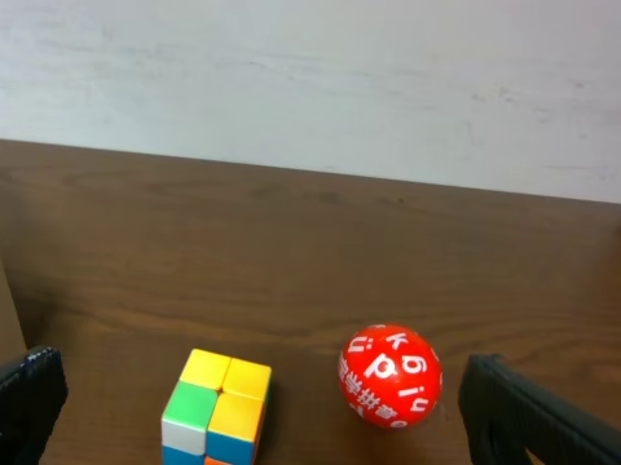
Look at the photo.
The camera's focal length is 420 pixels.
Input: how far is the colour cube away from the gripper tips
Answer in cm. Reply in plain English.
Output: I'd put it at 13.7 cm.
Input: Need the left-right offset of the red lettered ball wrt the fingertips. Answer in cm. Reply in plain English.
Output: Roughly 7.7 cm right for the red lettered ball.
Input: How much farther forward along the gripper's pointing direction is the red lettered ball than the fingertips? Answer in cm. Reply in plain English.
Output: Looks like 11.3 cm.
